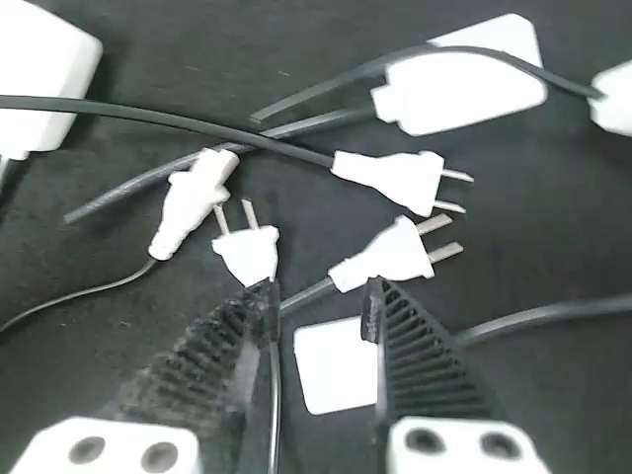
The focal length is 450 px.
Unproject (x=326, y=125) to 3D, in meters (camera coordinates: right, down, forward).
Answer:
(0.006, -0.042, 0.182)

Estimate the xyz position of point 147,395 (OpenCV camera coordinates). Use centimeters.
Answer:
(-3.1, 3.2, 8.7)

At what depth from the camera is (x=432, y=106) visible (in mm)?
168

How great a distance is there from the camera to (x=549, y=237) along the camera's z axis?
7.51 inches

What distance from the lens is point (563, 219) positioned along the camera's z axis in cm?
18.9

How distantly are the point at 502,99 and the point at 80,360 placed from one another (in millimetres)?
206

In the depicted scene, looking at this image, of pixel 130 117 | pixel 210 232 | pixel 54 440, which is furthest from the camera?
pixel 210 232

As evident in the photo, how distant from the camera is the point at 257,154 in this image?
185 millimetres

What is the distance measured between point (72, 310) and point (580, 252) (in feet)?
0.72

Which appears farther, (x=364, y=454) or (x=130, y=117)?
(x=364, y=454)

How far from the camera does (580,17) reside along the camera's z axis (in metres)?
0.17

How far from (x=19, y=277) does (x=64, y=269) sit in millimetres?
20

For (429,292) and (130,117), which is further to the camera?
(429,292)

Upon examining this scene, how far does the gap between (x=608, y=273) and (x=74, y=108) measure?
22.3 cm

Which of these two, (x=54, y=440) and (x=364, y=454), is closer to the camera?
(x=54, y=440)

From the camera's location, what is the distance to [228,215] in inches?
7.45

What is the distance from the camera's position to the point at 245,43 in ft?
0.58

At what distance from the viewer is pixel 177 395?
0.09 meters

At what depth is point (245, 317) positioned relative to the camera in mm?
112

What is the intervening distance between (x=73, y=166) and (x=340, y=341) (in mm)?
130

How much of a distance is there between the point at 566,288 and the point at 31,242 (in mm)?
230

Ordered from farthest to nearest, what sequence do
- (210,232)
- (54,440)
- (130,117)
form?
(210,232) > (130,117) > (54,440)

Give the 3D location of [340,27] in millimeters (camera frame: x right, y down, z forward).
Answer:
(12, -79, 176)
